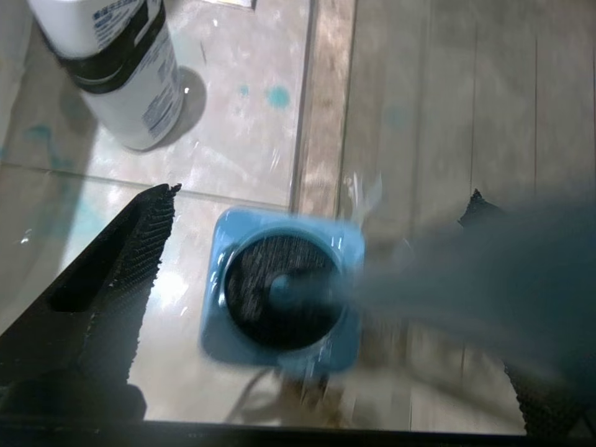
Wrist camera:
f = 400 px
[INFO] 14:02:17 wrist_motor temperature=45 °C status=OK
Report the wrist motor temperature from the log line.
45 °C
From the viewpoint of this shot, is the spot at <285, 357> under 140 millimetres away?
no
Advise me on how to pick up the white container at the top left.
Grip its sides and keep it upright.
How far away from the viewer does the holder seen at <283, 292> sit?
268 millimetres
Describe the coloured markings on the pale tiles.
The pale tiles have scattered turquoise spots and smears.
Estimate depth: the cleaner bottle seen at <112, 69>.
290 millimetres
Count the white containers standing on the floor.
There is one white container standing on the floor.
